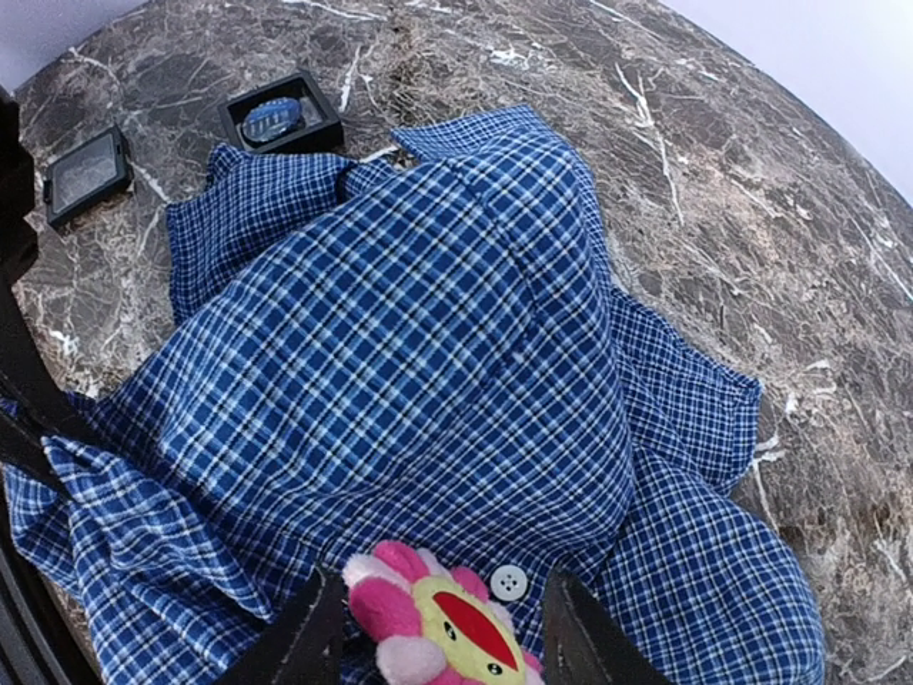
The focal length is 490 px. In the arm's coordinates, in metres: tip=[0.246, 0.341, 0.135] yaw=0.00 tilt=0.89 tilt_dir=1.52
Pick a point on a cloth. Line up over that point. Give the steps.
Cloth: at (417, 363)
Going straight down, the gripper lands at: (438, 584)
Offset right in the picture ≈ -0.007 m
Offset up in the picture ≈ 0.052 m
Picture right, in the arm's axes = (cos(yaw), sin(yaw)) = (cos(0.00), sin(0.00)) = (1.000, 0.000)
Picture up, in the arm's axes = (-sin(yaw), cos(yaw)) = (0.000, 1.000)
Move = offset right × picture right + offset up × picture up = -0.007 × (1.000, 0.000) + 0.052 × (0.000, 1.000) = (-0.007, 0.052) m
New position = tip + move = (0.246, 0.341) + (-0.007, 0.052) = (0.239, 0.393) m
Distance to move = √((-0.007)² + 0.052²) = 0.052 m
Lined up already (within 0.02 m)? 0.052 ≥ 0.02, so no
